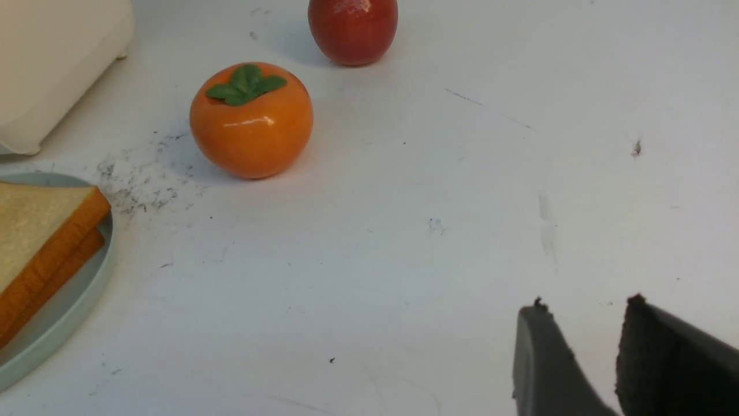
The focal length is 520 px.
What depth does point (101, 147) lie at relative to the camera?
42.1 cm

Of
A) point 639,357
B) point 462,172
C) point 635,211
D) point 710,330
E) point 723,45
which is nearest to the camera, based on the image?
point 639,357

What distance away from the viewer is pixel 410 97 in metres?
0.432

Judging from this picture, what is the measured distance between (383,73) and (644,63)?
218 millimetres

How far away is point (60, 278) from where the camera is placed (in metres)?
0.298

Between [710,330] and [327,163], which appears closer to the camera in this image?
[710,330]

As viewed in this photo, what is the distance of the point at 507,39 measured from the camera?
0.493 metres

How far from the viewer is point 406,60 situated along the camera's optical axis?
48.1cm

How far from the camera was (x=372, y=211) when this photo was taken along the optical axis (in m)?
0.334

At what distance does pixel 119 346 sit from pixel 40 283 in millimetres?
56

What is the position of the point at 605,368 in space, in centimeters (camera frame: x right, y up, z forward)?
(10.3, -6.9, 24.0)

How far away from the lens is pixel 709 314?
255 mm

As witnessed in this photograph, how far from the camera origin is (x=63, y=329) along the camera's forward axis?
28.3 cm

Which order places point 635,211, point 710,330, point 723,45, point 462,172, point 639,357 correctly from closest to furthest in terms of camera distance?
1. point 639,357
2. point 710,330
3. point 635,211
4. point 462,172
5. point 723,45

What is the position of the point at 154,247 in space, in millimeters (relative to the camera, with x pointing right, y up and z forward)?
(-141, -18, 328)

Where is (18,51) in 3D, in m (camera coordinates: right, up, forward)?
(-0.265, 0.122, 0.383)

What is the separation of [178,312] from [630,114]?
335mm

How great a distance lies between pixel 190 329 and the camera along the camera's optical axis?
27.9 cm

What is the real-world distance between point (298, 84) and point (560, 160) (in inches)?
7.28

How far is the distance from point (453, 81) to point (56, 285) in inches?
12.79

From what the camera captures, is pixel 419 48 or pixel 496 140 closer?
pixel 496 140

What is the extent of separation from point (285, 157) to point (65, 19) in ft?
0.820

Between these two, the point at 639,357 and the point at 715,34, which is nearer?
the point at 639,357
